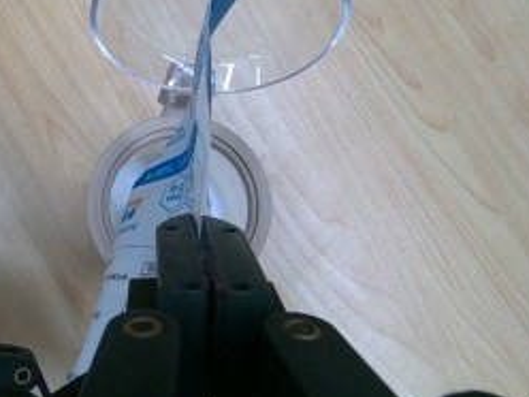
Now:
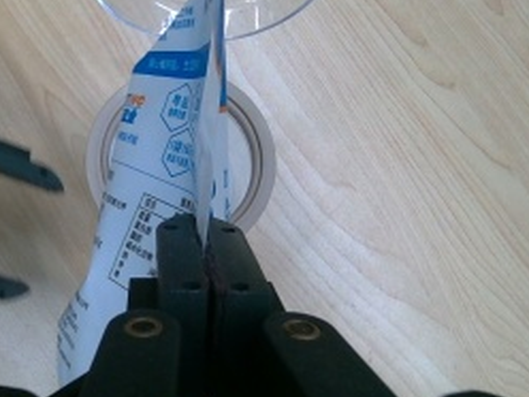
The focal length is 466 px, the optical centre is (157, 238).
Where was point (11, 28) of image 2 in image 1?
[16, 55]
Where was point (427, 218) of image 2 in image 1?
[415, 256]
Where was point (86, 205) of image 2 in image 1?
[83, 233]
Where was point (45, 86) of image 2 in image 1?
[47, 114]
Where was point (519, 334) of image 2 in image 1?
[500, 371]
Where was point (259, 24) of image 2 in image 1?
[261, 80]
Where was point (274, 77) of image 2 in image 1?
[272, 114]
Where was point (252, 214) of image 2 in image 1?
hidden
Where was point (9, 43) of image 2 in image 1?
[13, 70]
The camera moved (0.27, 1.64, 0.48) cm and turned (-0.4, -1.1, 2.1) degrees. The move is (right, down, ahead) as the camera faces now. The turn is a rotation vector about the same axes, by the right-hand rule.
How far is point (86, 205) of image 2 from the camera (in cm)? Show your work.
Same point in image 1: (83, 233)
Lens distortion: small
With the camera's turn undone = (83, 233) rotated by (0.4, 1.1, -2.1) degrees = (92, 232)
Shift in y = 232 − 205 = 27 px
Pixels from centre = 232 − 238 = -6 px
Depth = (focal length × move down − pixels from centre × move ahead) / shift = (466 × 1.64 − (-6) × 0.48) / 27 = (764.24 − (-2.88)) / 27 = 767.12 / 27 = 28.4 cm
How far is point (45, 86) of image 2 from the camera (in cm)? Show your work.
Same point in image 1: (47, 114)
Lens distortion: small
With the camera's turn undone = (47, 114) rotated by (0.4, 1.1, -2.1) degrees = (52, 115)
Shift in y = 115 − 86 = 29 px
Pixels from centre = 115 − 238 = -123 px
Depth = (focal length × move down − pixels from centre × move ahead) / shift = (466 × 1.64 − (-123) × 0.48) / 29 = (764.24 − (-59.04)) / 29 = 823.28 / 29 = 28.4 cm
